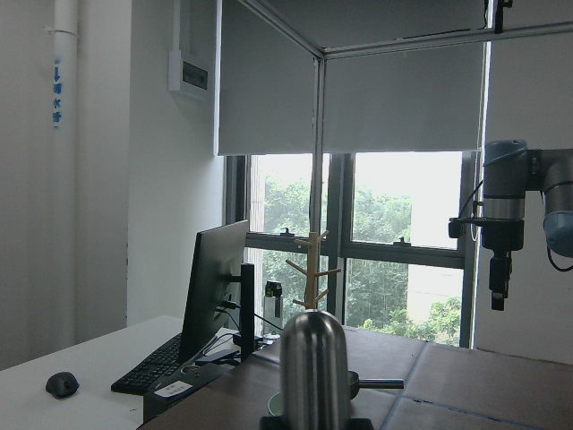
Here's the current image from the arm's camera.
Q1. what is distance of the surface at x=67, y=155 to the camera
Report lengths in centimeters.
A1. Approximately 238.3 centimeters.

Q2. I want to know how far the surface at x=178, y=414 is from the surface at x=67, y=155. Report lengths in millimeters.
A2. Approximately 2009 millimeters.

